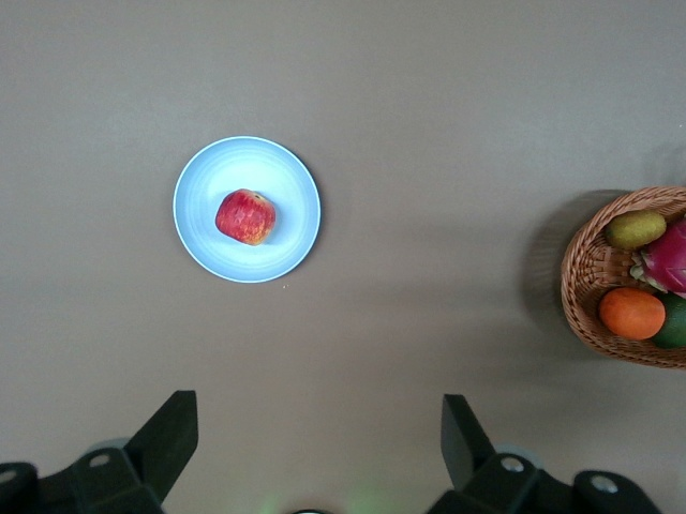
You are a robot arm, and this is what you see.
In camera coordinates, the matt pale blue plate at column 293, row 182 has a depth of 570 mm.
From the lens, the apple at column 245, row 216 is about 516 mm away.
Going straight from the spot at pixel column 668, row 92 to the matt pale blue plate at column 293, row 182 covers 530 mm.
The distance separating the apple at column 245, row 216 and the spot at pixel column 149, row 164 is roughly 176 mm.
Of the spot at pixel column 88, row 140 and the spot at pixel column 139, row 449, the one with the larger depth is the spot at pixel column 88, row 140.
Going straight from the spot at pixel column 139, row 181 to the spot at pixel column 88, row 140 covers 85 mm.
